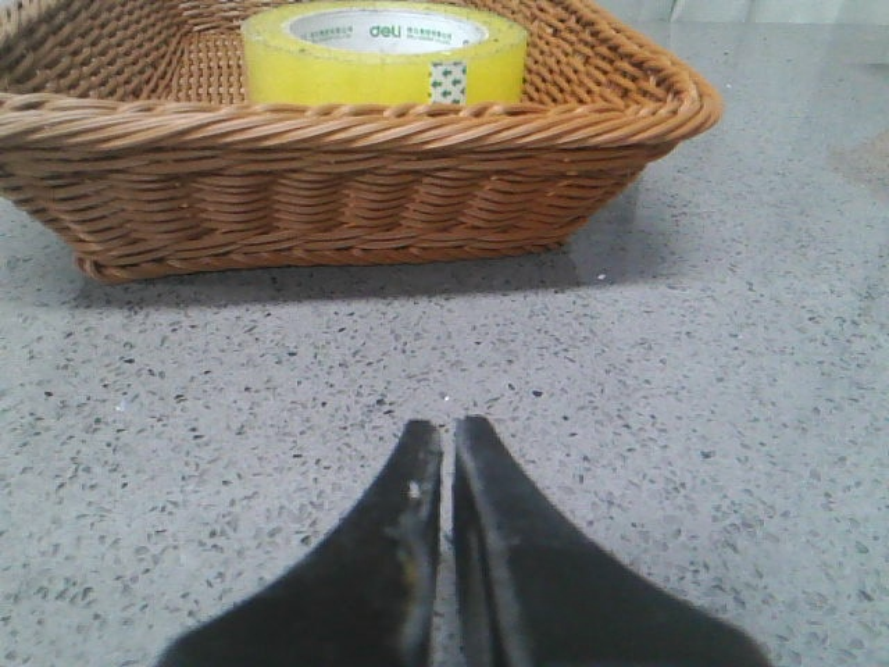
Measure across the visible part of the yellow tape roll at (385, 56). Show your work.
Physical size ≈ 10.3 cm
Opposite edges: (245, 53), (525, 53)
Size in pixels = 525 - 245 = 280 px
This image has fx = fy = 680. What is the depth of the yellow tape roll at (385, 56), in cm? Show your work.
Distance from the camera = focal length * physical size / size in pixels = 680 * 10.3 / 280 = 25.0 cm
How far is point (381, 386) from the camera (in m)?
0.194
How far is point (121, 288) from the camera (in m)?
0.226
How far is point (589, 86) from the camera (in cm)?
28.2
